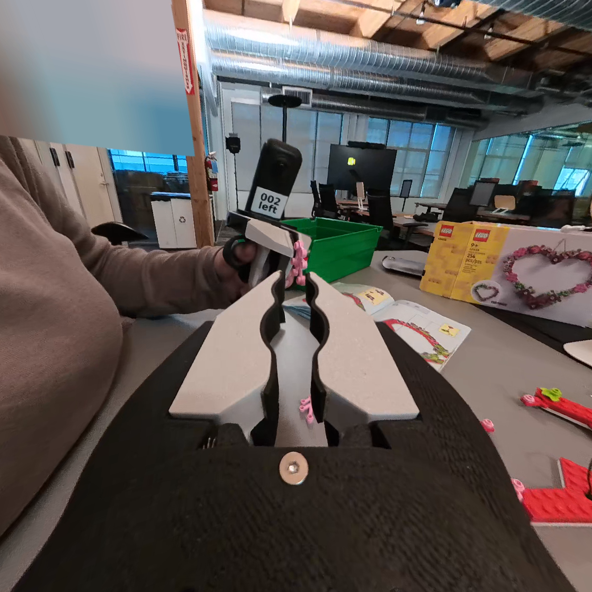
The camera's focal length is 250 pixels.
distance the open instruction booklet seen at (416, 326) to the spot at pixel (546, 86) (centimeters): 741
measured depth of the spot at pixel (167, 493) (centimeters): 5
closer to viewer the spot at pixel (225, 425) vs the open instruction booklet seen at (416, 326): spot at pixel (225, 425)
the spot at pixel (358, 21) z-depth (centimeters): 396
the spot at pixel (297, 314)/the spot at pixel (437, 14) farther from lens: spot at pixel (437, 14)
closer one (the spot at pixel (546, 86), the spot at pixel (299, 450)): spot at pixel (299, 450)
